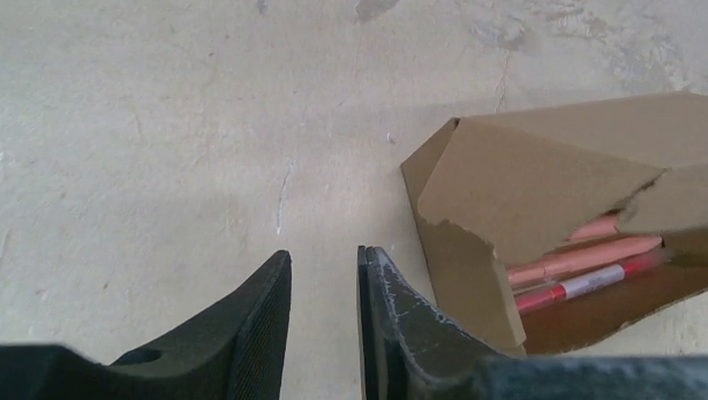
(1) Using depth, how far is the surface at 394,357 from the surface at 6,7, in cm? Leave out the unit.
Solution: 21.6
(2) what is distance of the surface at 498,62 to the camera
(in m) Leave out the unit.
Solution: 0.300
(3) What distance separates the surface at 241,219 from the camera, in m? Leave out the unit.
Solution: 0.218
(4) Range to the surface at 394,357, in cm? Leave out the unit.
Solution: 8.1
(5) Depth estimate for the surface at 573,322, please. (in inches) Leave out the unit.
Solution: 9.9
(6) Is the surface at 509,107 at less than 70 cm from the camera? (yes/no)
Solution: Yes
